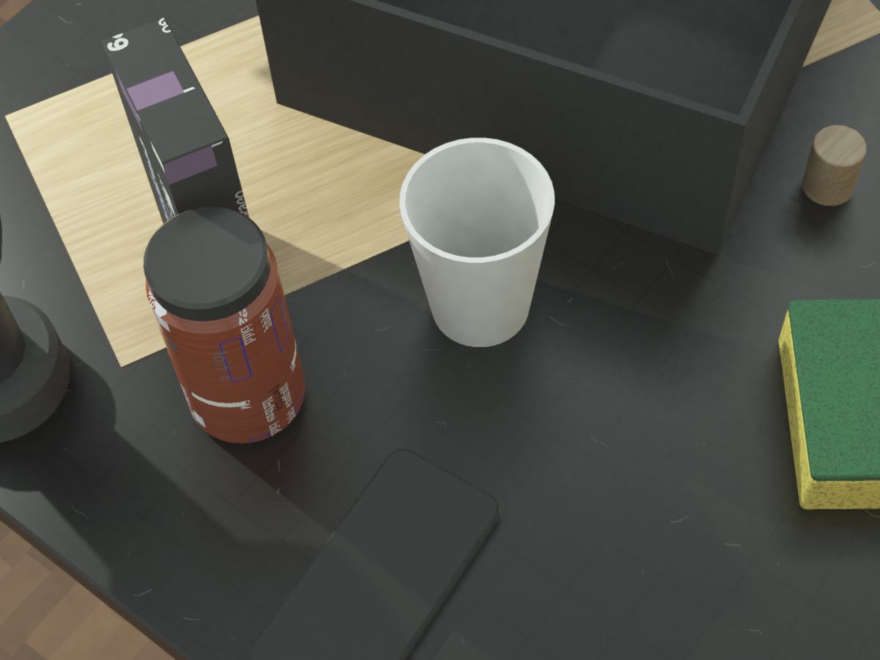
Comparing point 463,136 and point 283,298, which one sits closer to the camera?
point 283,298

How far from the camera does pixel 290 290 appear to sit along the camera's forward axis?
0.890 meters

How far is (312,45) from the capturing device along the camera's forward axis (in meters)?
0.899

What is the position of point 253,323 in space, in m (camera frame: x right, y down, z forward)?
(-0.092, -0.003, 0.740)

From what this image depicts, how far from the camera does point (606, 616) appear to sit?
30.54 inches

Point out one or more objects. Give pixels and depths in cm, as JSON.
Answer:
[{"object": "cup", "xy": [478, 221], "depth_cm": 85.9}, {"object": "jar", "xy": [225, 323], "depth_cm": 73.2}]

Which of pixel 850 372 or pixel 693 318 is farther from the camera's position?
pixel 693 318

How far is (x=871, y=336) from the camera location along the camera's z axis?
81.0 cm

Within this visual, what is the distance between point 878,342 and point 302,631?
13.53 inches

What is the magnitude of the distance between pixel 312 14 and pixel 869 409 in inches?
15.20

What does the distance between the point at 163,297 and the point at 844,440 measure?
1.168ft

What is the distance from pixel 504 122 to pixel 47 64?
32.6cm

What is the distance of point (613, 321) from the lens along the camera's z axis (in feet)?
2.854

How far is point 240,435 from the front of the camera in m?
0.823

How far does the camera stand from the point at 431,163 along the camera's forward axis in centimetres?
81.1

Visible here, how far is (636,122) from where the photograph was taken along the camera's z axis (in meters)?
0.824

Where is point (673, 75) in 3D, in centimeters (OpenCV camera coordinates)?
(15.0, -16.3, 96.1)

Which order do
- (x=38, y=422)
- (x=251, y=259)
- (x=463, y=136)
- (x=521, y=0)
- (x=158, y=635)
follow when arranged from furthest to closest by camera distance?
(x=521, y=0) → (x=463, y=136) → (x=38, y=422) → (x=158, y=635) → (x=251, y=259)
